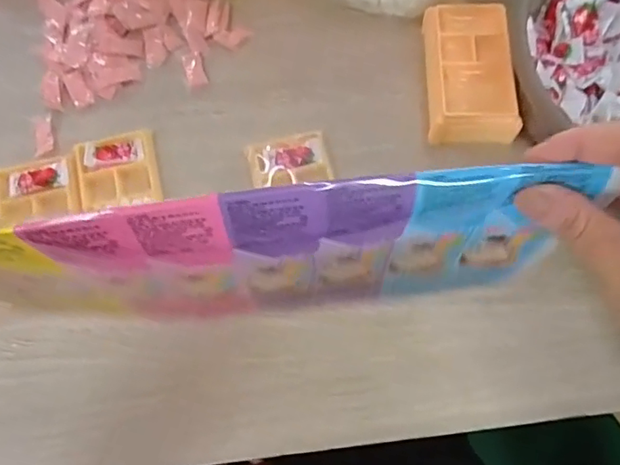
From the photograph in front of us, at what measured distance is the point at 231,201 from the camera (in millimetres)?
212

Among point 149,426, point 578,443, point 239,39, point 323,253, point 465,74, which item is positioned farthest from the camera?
point 578,443

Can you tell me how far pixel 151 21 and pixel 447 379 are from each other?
0.483 metres

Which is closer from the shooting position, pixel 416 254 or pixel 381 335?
pixel 416 254

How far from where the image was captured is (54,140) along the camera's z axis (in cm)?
53.9

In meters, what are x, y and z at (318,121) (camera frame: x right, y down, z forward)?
(0.009, -0.116, 0.565)

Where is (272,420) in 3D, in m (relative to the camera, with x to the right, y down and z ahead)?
(-0.032, 0.159, 0.432)

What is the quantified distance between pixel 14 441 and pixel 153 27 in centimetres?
43.7

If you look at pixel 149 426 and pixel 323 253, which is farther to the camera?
pixel 149 426

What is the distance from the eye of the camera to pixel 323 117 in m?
0.566

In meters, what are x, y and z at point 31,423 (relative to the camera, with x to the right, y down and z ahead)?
(-0.239, 0.164, 0.437)

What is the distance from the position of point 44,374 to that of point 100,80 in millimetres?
305

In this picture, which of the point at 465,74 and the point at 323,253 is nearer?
the point at 323,253

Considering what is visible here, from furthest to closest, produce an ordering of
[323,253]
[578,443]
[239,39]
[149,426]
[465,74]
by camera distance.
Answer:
[578,443]
[239,39]
[465,74]
[149,426]
[323,253]

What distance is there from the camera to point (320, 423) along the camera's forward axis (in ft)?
1.410

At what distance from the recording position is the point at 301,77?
580 millimetres

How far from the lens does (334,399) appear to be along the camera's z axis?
435mm

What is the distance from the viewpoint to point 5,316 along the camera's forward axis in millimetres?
457

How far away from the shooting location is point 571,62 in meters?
0.505

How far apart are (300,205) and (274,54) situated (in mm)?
412

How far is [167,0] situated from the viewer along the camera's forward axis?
1.964 feet

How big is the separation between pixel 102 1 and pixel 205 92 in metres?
0.163

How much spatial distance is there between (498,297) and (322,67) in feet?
1.001
